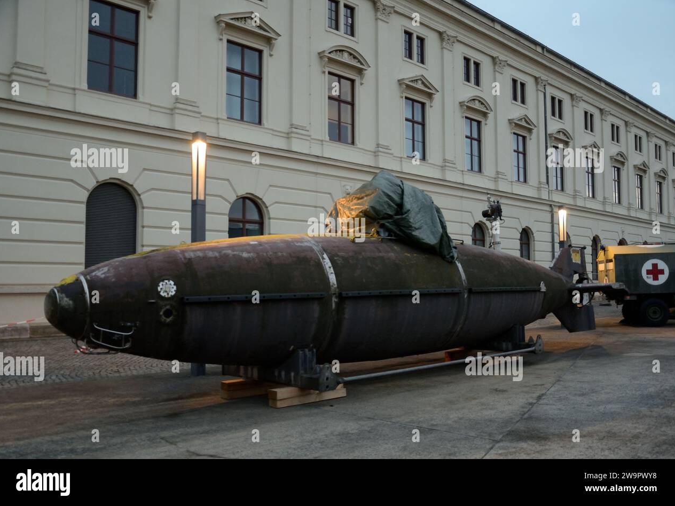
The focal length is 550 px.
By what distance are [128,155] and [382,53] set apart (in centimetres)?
1188

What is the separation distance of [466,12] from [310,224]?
566 inches

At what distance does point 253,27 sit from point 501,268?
42.4 feet

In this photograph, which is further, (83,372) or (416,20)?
(416,20)

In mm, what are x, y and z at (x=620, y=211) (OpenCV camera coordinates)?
(19879, -2941, 38415)

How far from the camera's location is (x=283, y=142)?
62.9ft

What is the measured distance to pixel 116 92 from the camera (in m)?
15.6

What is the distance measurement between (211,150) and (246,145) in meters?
1.21

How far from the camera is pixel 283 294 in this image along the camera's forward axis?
21.9ft

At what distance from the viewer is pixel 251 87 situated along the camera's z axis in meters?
18.7

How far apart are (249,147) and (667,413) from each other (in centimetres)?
1450

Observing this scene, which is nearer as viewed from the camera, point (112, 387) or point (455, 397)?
point (455, 397)

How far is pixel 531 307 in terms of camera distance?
10398 mm

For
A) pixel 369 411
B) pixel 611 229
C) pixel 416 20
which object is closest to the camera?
pixel 369 411

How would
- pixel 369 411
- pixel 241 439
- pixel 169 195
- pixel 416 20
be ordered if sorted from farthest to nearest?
1. pixel 416 20
2. pixel 169 195
3. pixel 369 411
4. pixel 241 439

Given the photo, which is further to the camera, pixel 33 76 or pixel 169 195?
pixel 169 195

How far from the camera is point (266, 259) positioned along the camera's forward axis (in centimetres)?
682

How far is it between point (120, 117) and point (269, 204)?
543 cm

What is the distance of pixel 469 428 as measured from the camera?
18.6 feet

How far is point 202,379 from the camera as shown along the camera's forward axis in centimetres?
918

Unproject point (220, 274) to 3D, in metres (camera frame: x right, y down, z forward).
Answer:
(-1.38, 0.25, 6.42)

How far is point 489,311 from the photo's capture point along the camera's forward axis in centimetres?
929

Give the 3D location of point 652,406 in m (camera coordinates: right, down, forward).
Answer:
(3.74, 1.82, 6.49)
